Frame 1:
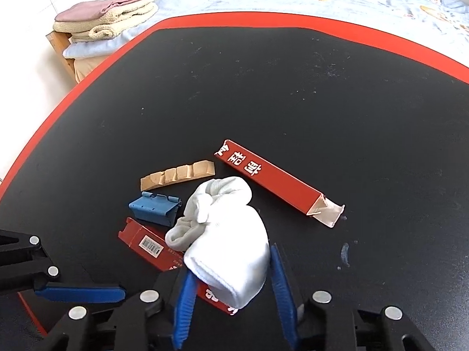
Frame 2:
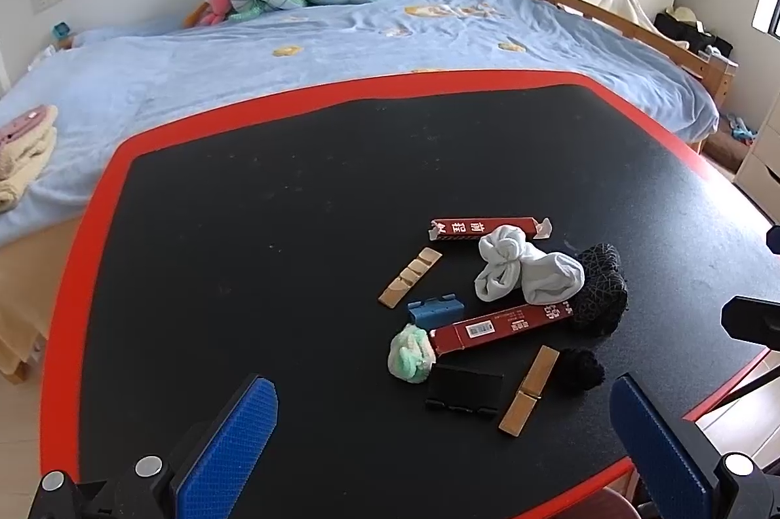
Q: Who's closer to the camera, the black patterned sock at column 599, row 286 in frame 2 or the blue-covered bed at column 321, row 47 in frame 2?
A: the black patterned sock
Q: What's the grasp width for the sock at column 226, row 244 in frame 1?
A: 53 mm
